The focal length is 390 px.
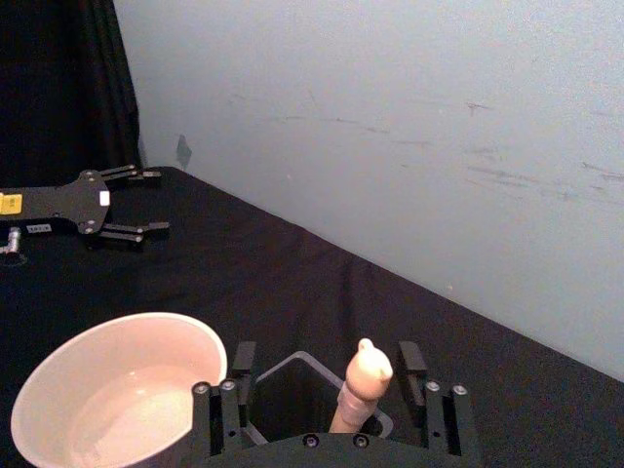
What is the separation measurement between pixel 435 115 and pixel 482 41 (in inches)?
3.13

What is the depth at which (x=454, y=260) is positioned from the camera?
1.456 feet

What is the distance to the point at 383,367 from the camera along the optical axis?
0.509 ft

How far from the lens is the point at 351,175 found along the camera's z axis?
0.516 m

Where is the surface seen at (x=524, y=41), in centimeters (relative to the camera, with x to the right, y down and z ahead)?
(18.3, -16.5, 32.6)

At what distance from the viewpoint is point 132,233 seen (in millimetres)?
357

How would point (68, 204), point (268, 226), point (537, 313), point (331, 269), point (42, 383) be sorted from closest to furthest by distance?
point (42, 383) → point (68, 204) → point (537, 313) → point (331, 269) → point (268, 226)

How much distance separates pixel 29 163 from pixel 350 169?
75.0 cm

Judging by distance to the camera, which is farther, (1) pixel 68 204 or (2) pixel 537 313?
(2) pixel 537 313

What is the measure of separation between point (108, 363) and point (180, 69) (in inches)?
23.89

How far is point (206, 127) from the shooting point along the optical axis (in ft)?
2.417

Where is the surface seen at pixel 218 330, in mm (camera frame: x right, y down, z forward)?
(-97, 102, 410)

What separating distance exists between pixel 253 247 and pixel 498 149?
0.343 m

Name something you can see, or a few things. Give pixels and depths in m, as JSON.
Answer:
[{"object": "beige handle", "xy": [359, 390], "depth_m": 0.158}, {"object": "holder", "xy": [282, 384], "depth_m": 0.206}]

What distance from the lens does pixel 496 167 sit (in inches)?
14.81

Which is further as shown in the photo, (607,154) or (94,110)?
(94,110)

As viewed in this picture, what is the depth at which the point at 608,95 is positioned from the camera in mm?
298

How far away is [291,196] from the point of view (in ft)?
2.037
